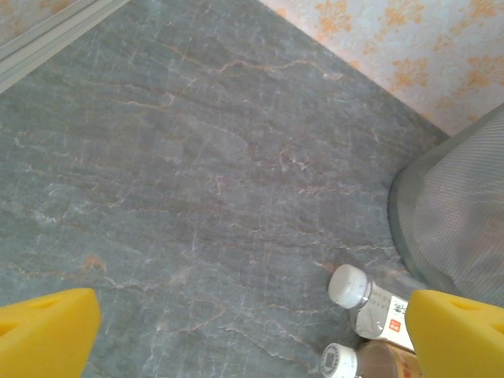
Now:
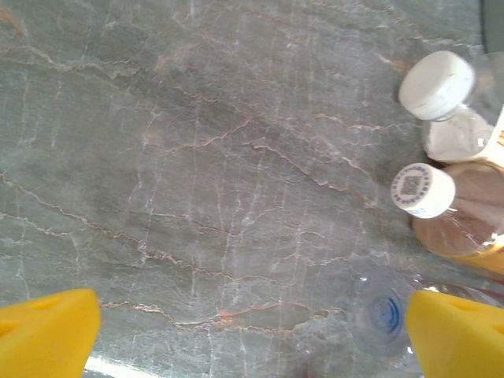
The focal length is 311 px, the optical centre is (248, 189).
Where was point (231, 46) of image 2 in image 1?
[215, 265]
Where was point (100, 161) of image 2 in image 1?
[130, 341]
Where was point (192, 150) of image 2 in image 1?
[186, 333]
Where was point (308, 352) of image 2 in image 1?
out of view
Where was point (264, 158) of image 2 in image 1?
[232, 337]
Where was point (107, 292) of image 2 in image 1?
out of view
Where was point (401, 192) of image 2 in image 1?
[325, 364]
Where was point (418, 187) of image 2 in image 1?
[333, 362]
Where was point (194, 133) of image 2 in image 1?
[188, 322]
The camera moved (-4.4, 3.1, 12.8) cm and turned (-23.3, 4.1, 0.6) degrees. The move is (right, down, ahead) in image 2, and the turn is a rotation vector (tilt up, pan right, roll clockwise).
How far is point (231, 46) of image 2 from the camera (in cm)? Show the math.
Same point in image 1: (215, 265)
Lens distortion: small
Corrected for the turn = (215, 265) rotated by (23.3, -4.1, -0.6) degrees = (193, 137)
Parallax in y = 137 - 46 = 91 px
Pixels from centre = 137 - 189 = -52 px
Depth = (focal length * move down - pixels from centre * move ahead) / parallax = (311 * 3.1 - (-52) * 12.8) / 91 = (964.1 - (-665.6)) / 91 = 1629.7 / 91 = 17.9 cm
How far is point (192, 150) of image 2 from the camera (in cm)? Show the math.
Same point in image 1: (186, 333)
Lens distortion: small
Corrected for the turn = (186, 333) rotated by (23.3, -4.1, -0.6) degrees = (170, 199)
Parallax in y = 199 - 150 = 49 px
Pixels from centre = 199 - 189 = 10 px
Depth = (focal length * move down - pixels from centre * move ahead) / parallax = (311 * 3.1 - 10 * 12.8) / 49 = (964.1 - 128) / 49 = 836.1 / 49 = 17.1 cm
